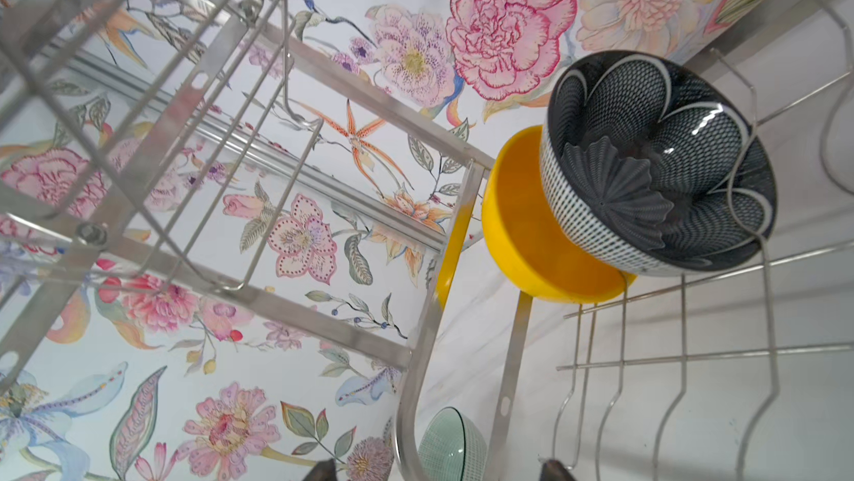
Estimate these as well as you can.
Q: If the image were cropped to keep only x < width / 2, would the part of the navy bowl at pixel (x=662, y=156) be cut out?
A: Yes.
Q: Suppose the image is mirrored so that its top and bottom trade places. Is the navy bowl at pixel (x=662, y=156) then on the right or left side?
A: Right.
